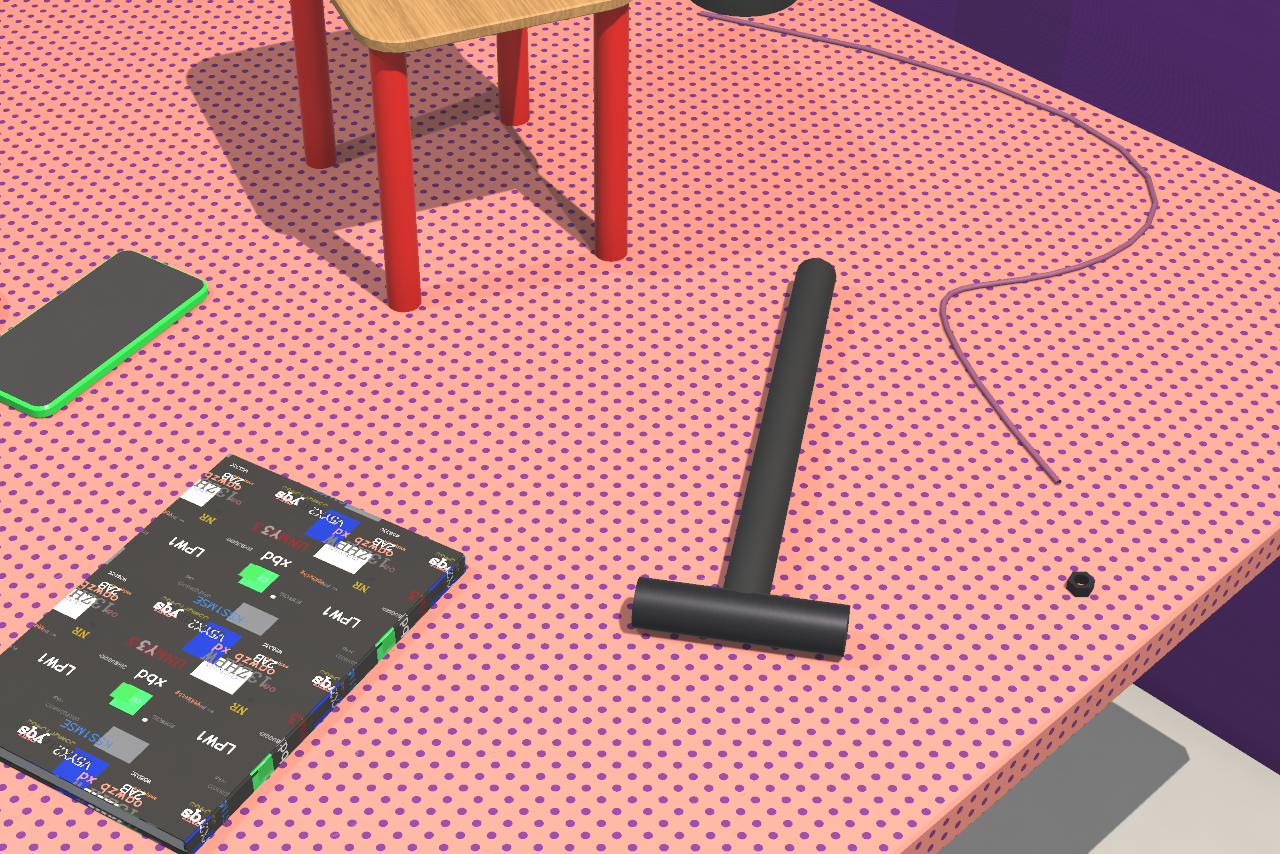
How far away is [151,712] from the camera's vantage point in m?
1.168

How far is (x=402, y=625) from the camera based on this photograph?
1223 mm

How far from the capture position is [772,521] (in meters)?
1.264

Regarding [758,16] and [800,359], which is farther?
[758,16]

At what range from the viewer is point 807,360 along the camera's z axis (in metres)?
1.372

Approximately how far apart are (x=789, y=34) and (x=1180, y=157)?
0.298m

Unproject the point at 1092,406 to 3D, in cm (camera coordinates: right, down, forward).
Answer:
(26.4, -1.2, 137.9)

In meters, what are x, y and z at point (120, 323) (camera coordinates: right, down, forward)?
(-0.311, -0.062, 1.418)

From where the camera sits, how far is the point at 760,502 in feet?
4.177

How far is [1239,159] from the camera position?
186.1 cm

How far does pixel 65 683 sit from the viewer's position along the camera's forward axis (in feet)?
3.881

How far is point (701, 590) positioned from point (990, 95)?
22.31 inches

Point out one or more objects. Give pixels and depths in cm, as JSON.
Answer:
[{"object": "book", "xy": [211, 649], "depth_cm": 120.2}, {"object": "nut", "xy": [1078, 580], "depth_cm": 126.2}]

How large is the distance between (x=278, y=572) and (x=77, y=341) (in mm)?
249

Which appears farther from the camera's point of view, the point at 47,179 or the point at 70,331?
the point at 47,179

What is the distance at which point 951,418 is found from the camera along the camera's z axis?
53.91 inches

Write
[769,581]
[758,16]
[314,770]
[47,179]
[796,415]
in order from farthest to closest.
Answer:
1. [758,16]
2. [47,179]
3. [796,415]
4. [769,581]
5. [314,770]

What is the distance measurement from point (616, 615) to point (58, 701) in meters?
0.287
